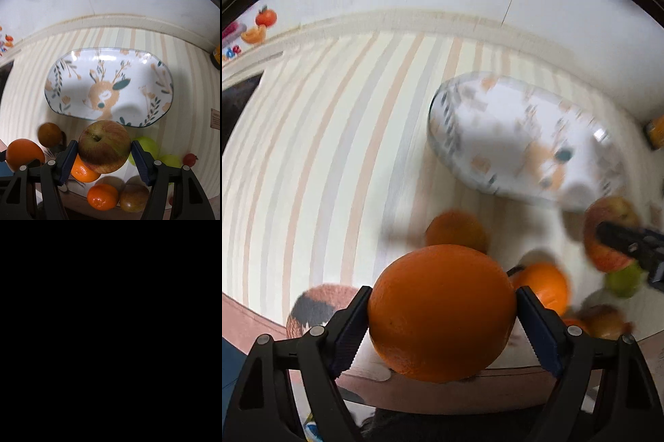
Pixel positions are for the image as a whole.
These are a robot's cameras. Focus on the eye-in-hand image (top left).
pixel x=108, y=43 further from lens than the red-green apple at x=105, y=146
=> Yes
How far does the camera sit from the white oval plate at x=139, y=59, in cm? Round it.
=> Roughly 20 cm
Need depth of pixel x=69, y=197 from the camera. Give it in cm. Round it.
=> Roughly 19 cm
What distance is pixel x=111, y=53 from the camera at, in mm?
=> Roughly 218 mm
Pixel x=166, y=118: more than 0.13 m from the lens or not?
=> Yes
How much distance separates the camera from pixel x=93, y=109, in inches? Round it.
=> Roughly 8 in
